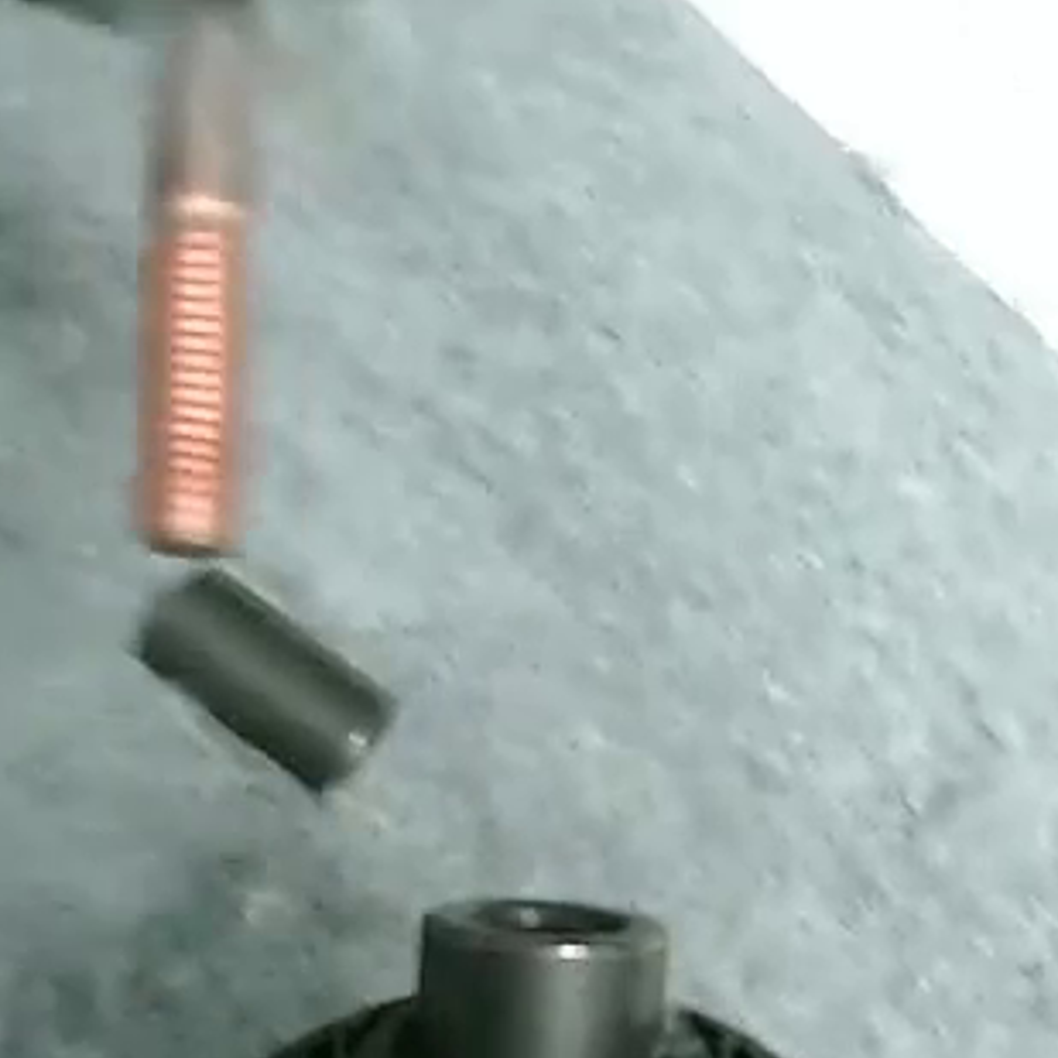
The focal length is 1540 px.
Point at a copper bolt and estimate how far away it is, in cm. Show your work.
Location: (200, 131)
Endpoints: (183, 553), (206, 6)
Size in the image = sqrt((206 - 183)^2 + (553 - 6)^2) = 547 px
Physical size: about 4.6 cm
Depth = focal length * physical size / size in the image = 1540 * 4.6 / 547 = 13.0 cm
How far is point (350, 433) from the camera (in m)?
0.27
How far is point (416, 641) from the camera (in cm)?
25.0
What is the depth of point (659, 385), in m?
0.33
